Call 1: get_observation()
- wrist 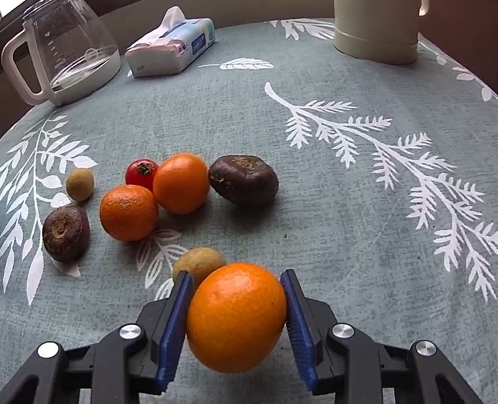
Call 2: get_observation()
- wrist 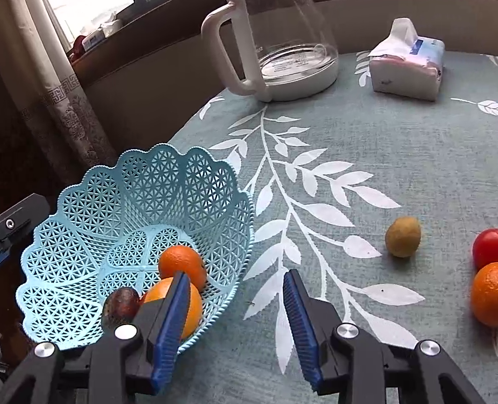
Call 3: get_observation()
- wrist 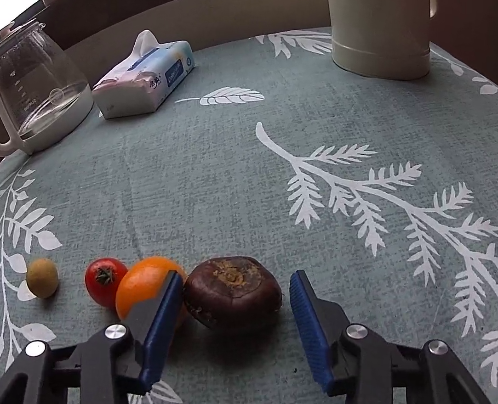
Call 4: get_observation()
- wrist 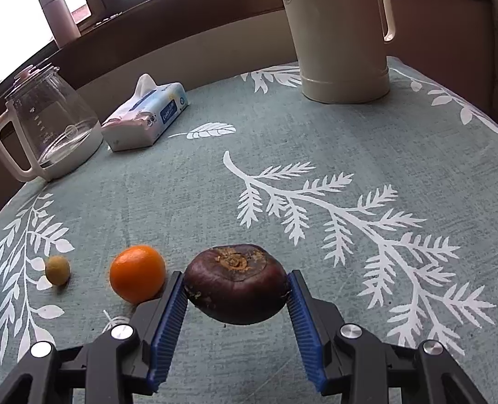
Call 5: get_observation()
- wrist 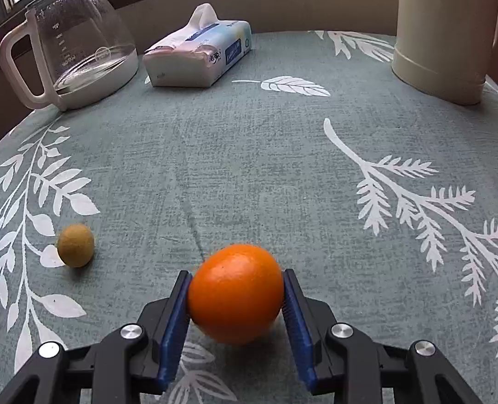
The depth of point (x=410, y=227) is 14.7cm.
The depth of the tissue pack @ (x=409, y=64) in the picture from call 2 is 27.4cm.
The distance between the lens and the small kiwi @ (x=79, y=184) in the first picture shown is 20.5cm.
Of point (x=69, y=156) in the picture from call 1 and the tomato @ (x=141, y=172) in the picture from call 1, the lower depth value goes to the tomato @ (x=141, y=172) in the picture from call 1.
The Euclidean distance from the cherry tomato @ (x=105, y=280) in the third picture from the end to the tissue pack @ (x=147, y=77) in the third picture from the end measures 24.4cm.
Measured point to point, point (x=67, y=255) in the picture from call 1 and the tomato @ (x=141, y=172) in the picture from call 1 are 8.1cm apart.
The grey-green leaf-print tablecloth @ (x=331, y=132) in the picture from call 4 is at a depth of 27.3cm.
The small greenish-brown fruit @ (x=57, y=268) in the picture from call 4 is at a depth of 20.9cm.
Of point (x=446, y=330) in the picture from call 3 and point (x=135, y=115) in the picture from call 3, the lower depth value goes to point (x=446, y=330) in the picture from call 3.
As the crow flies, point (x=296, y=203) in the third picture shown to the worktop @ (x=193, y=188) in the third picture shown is 7.4cm.
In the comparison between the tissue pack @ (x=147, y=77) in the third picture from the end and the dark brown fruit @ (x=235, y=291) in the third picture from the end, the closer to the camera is the dark brown fruit.
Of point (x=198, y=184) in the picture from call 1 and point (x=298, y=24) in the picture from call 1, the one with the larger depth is point (x=298, y=24) in the picture from call 1.
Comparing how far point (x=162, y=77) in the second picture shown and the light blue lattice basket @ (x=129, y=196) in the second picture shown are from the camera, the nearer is the light blue lattice basket @ (x=129, y=196) in the second picture shown.
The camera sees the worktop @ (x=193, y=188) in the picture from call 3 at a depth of 19.8cm.
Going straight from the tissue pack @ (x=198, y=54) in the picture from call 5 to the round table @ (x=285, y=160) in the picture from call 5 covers 16.9cm.
